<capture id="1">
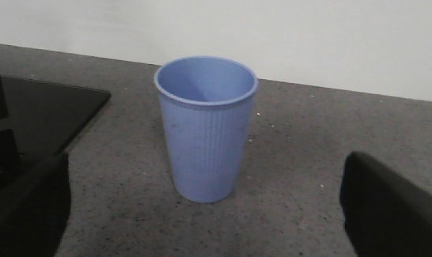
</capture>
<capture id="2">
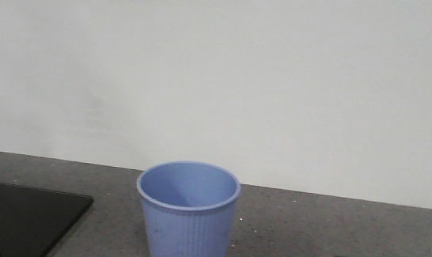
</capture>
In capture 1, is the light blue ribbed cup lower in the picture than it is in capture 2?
No
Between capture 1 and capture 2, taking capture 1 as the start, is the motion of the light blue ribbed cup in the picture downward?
Yes
